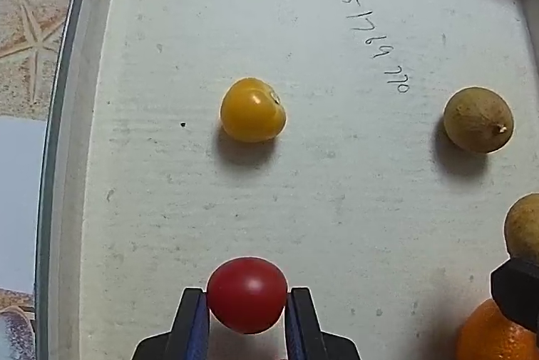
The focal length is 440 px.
The orange @ (499,359) appears at a camera distance of 125 mm.
The red tomato @ (245,288) appears at a camera distance of 115 mm.
The estimated width of the red tomato @ (245,288) is 22 mm.
